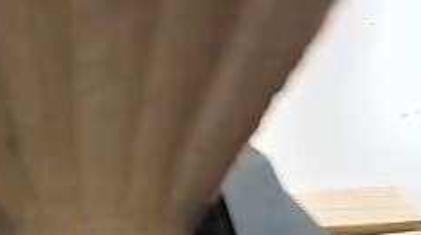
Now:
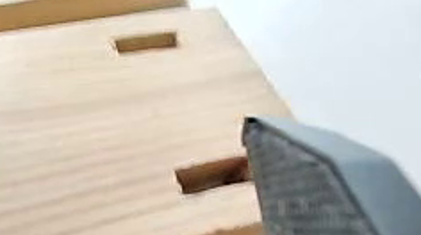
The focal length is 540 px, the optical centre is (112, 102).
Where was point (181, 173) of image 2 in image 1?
out of view
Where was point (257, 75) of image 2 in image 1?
out of view
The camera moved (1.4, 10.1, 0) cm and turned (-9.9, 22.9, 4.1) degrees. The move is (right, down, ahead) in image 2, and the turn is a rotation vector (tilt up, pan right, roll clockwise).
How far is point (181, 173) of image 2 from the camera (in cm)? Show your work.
Match in image 1: out of view, so can't triangulate
Depth ≈ 22.4 cm
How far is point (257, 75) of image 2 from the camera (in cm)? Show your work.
Match in image 1: out of view, so can't triangulate
Depth ≈ 26.2 cm
